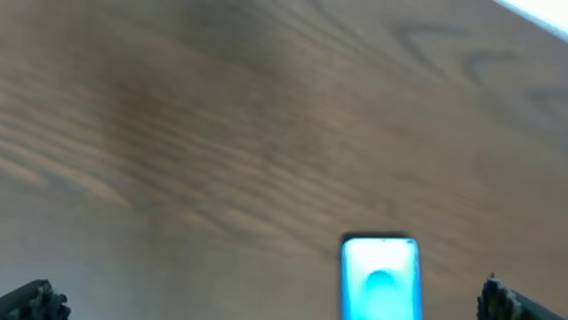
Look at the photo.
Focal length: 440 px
In this picture, how far from the camera is the spot at pixel (89, 122)? Spell it out. Answer: thirty-three centimetres
what is distance of the spot at pixel (525, 201) to the camera
Spell it out. Answer: forty-eight centimetres
How far is it from the spot at pixel (70, 254) over to the spot at pixel (525, 201)? Spell it out. Answer: forty-five centimetres
